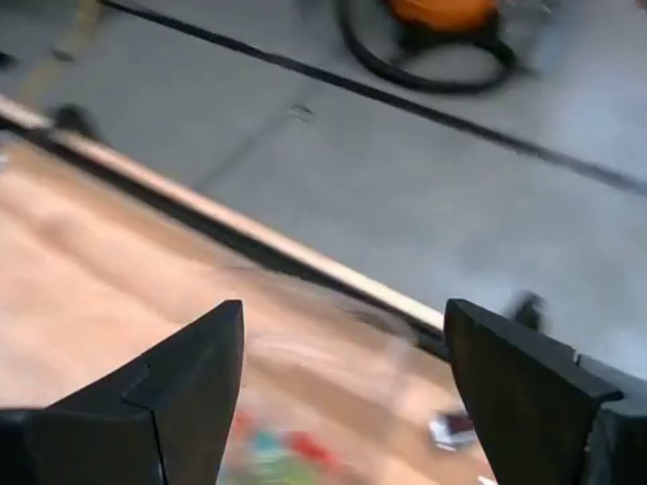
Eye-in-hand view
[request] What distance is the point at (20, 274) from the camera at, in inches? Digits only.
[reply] 17.9
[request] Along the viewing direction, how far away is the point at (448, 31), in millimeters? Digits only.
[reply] 2084
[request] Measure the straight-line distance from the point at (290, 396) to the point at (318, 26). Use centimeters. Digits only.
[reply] 220.6
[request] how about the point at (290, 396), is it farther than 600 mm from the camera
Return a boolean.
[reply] false
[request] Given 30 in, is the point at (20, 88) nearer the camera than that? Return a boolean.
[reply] false
